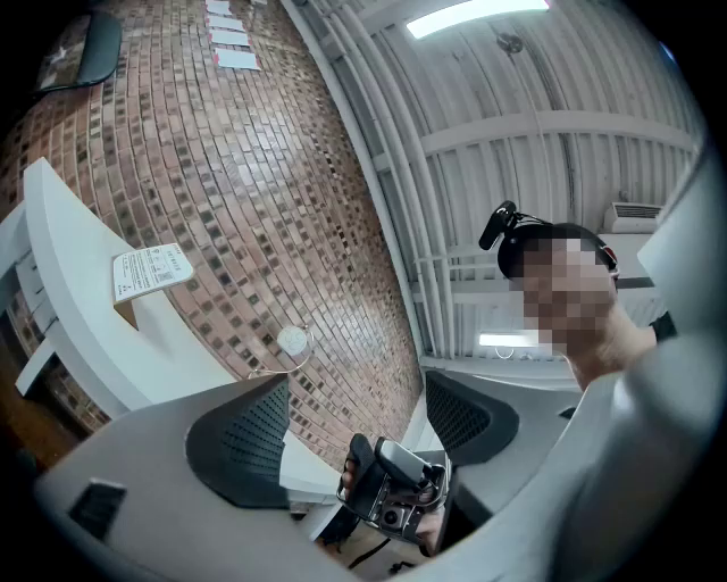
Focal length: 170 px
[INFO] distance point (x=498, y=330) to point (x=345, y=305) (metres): 2.46
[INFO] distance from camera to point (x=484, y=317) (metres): 2.18
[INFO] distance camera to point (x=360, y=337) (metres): 1.35
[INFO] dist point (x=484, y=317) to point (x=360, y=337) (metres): 2.03
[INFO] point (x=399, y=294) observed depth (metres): 1.95
